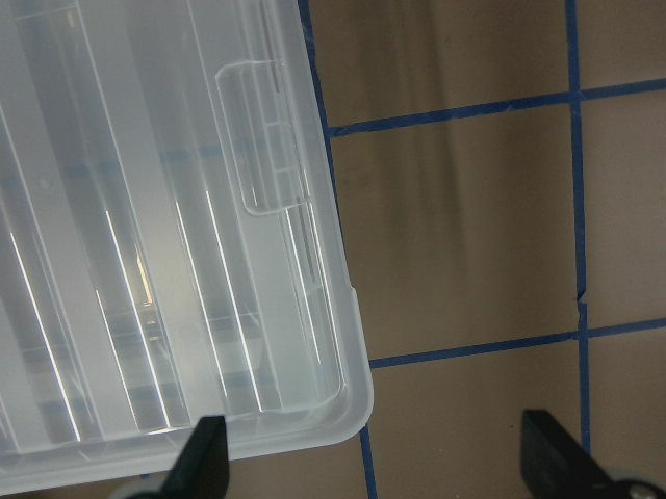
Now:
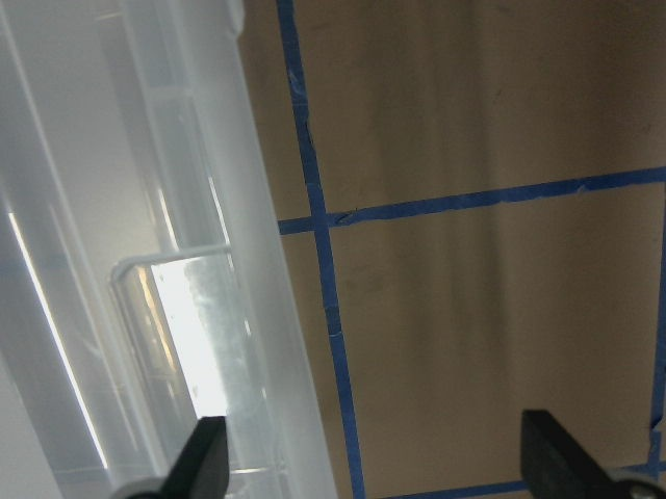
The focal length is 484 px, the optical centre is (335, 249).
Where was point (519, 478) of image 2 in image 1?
[478, 343]
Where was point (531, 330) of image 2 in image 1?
[480, 217]
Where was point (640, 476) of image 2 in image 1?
[573, 342]
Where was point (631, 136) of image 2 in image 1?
[541, 70]
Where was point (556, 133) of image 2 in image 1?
[488, 68]
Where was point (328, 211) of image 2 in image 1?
[329, 125]
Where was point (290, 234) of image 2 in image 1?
hidden
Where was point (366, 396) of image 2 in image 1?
[359, 271]
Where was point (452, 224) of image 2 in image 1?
[418, 134]
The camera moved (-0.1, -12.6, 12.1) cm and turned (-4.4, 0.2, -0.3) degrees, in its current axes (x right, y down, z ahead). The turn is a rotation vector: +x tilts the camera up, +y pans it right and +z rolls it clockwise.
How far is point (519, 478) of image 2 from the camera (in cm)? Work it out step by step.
Match in image 1: (478, 343)
Lens distortion: small
Corrected for the turn = (478, 343) rotated by (4.4, -0.2, 0.3) degrees = (474, 306)
Parallax in y = 306 - 478 = -172 px
Pixels from centre = 306 - 249 = 57 px
Depth = (focal length * move down - pixels from centre * move ahead) / parallax = (484 * (-12.6) - 57 * 12.1) / (-172) = (-6098.4 - 689.7) / (-172) = -6788.1 / (-172) = 39.5 cm
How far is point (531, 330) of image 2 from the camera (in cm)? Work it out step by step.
Match in image 1: (480, 217)
Lens distortion: small
Corrected for the turn = (480, 217) rotated by (4.4, -0.2, 0.3) degrees = (480, 180)
Parallax in y = 180 - 330 = -150 px
Pixels from centre = 180 - 249 = -69 px
Depth = (focal length * move down - pixels from centre * move ahead) / parallax = (484 * (-12.6) - (-69) * 12.1) / (-150) = (-6098.4 - (-834.9)) / (-150) = -5263.5 / (-150) = 35.1 cm
